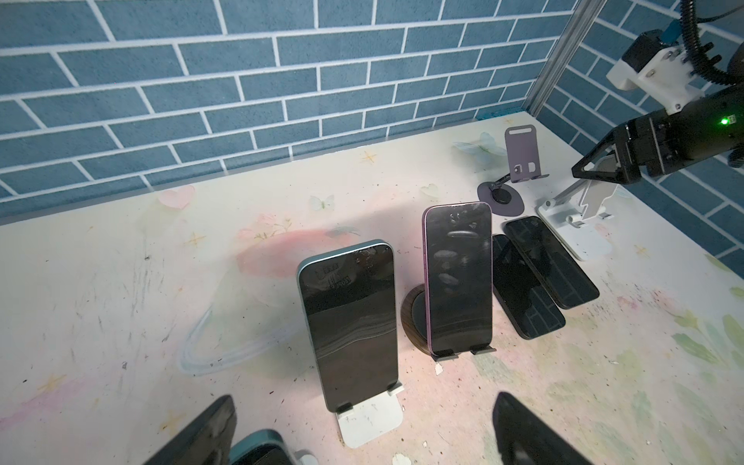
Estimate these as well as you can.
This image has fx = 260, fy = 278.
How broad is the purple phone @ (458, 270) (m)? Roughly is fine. Approx. 0.07 metres
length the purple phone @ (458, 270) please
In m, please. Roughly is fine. Approx. 0.14 metres
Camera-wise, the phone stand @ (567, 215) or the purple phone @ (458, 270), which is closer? The purple phone
